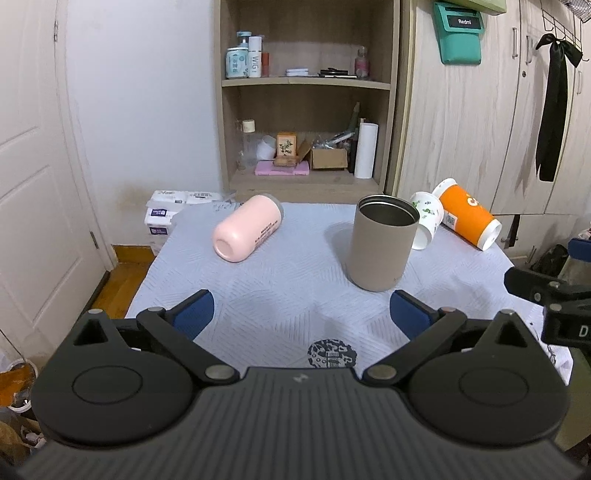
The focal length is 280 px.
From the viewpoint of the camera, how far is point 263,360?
247 mm

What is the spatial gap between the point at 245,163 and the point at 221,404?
0.925 m

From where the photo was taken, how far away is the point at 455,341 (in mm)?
80

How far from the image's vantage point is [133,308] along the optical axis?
29.0 cm

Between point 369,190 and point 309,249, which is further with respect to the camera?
point 369,190

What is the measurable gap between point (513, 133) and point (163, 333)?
0.977 m

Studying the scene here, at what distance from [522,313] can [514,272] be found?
236 millimetres

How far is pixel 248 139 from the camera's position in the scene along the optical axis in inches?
34.50

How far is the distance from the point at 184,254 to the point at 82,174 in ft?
3.887

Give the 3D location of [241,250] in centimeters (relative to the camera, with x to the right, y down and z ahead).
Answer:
(-7.6, 2.9, 35.7)

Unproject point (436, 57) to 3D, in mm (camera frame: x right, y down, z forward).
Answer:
(355, -444, 547)

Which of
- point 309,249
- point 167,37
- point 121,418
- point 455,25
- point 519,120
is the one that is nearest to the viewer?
point 121,418

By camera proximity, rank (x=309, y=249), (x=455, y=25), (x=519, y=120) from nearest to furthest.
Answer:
(x=309, y=249) < (x=455, y=25) < (x=519, y=120)

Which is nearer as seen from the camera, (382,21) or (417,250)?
(417,250)

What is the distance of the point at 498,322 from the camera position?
7.3 centimetres

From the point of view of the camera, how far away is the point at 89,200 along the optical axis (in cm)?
112.7

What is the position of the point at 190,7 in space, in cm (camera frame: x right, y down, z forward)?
(-43.6, -88.0, 76.7)

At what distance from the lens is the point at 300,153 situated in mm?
940

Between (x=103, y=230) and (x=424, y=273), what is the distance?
5.164ft

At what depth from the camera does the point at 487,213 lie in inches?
15.82

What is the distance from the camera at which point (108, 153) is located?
1.069 metres

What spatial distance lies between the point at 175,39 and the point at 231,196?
715 millimetres

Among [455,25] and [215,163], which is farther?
[215,163]
